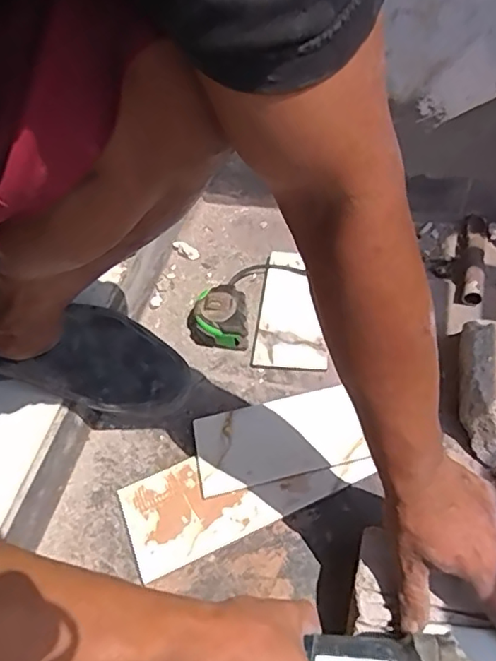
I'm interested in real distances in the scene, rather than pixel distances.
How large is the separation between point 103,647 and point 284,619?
0.126 metres

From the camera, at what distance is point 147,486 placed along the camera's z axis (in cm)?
62.6

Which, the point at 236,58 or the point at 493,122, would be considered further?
the point at 493,122

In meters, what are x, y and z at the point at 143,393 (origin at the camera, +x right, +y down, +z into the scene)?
(-0.111, 0.067, 0.617)

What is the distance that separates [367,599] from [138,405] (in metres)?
0.295

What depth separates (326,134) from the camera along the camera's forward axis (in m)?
0.258

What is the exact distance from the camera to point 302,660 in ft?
1.232

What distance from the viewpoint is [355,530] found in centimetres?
58.0

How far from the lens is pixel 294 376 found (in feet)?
2.264

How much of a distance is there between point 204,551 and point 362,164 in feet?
1.437

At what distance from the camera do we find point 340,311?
0.338 m

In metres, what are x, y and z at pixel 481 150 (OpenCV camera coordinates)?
(0.307, -0.238, 0.718)

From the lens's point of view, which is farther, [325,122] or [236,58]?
[325,122]

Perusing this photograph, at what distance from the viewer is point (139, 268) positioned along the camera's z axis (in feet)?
2.372

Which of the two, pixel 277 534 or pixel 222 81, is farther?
pixel 277 534

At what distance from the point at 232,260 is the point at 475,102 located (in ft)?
1.239

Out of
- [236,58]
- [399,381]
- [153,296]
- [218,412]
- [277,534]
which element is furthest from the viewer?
[153,296]

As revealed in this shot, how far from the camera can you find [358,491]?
60.3cm

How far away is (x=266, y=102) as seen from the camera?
0.242 meters

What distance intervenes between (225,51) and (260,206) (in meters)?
0.664

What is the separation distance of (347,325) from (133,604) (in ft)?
0.676

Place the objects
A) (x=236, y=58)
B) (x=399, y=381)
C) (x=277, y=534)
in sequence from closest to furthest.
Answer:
(x=236, y=58) < (x=399, y=381) < (x=277, y=534)

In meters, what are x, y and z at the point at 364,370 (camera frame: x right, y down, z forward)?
(0.073, 0.025, 0.353)
